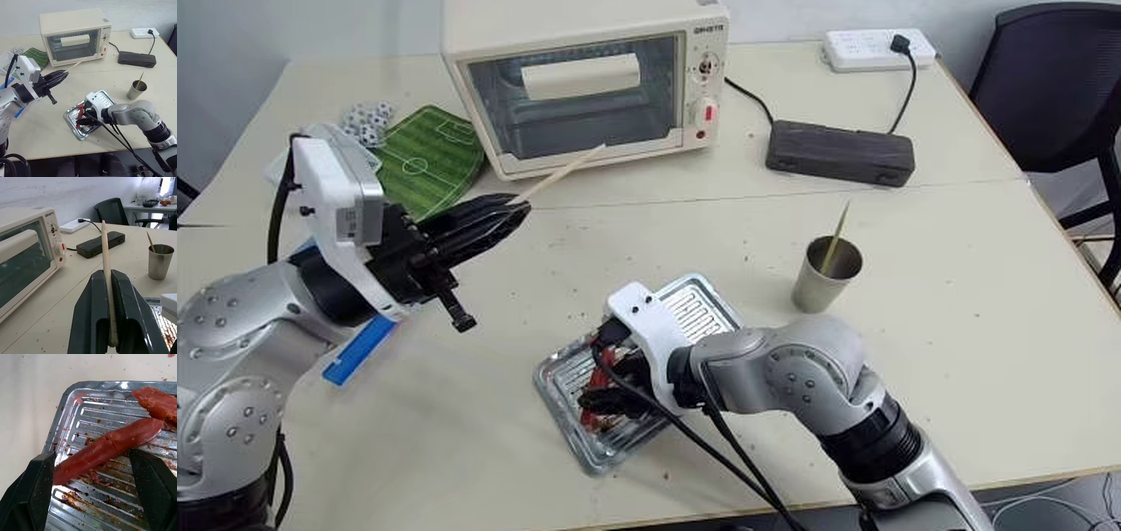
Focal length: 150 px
> Estimate how far from the lens the wooden skewer seen at column 106, row 269 is. No need to be exact.
Around 4 inches.
> Not the pixel distance, the real one: how far is the spot at pixel column 157, row 282 from the wooden skewer seen at column 106, row 269? No need to be exact.
Around 13 inches.
> Camera-to-spot at pixel column 68, row 200 range? No need to be exact.
Around 34 inches.
